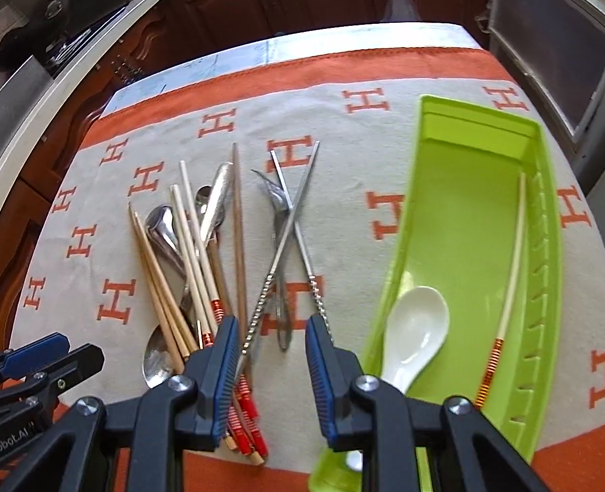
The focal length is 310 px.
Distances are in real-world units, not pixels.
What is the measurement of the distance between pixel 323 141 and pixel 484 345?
228mm

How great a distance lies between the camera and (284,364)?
0.672 feet

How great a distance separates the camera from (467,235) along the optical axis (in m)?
0.216

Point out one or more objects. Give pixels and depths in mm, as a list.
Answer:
- fork [278,209]: 264 mm
- crossed metal chopsticks [276,261]: 232 mm
- green tray [463,209]: 226 mm
- white ceramic spoon [415,331]: 190 mm

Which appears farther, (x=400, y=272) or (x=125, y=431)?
(x=400, y=272)

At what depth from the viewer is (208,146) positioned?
1.062 ft

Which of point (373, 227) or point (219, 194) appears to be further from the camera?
point (219, 194)

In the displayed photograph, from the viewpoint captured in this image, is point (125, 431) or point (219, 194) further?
point (219, 194)

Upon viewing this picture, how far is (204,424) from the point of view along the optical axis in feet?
0.212

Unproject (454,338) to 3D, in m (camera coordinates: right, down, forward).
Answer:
(0.104, 0.062, 0.185)

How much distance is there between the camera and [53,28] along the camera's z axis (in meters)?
0.467

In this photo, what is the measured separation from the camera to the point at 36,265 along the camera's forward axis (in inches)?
12.25

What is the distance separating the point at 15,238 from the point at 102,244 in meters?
0.268

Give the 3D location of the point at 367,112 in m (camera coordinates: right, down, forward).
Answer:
(0.071, -0.138, 0.298)

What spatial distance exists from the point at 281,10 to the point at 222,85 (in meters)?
0.695

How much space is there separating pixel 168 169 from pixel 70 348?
22.9cm

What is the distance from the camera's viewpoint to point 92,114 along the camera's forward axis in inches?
20.61

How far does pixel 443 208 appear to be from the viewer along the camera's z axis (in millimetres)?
230
